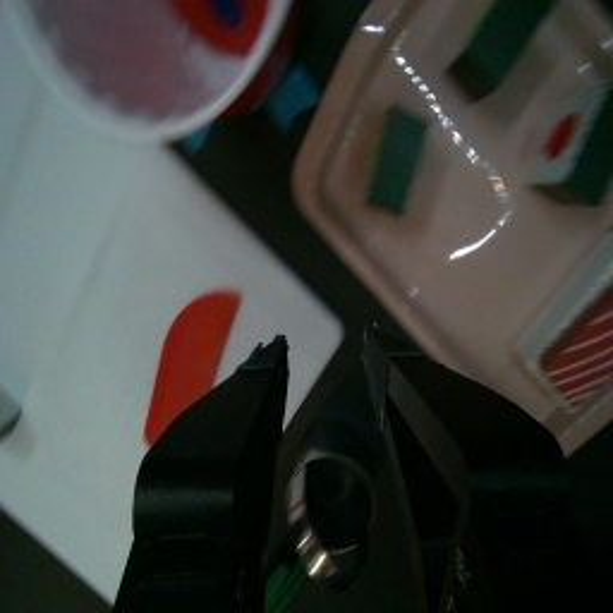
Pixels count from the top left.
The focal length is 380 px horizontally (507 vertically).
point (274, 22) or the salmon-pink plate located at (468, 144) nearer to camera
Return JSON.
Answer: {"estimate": "point (274, 22)"}
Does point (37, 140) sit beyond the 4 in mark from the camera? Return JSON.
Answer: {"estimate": true}
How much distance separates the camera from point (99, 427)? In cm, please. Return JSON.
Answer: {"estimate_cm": 28}
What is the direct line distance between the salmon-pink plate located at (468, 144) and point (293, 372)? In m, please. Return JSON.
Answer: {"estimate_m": 0.14}
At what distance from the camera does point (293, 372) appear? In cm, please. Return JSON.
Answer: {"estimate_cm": 25}
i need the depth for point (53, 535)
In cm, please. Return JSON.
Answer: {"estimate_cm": 30}
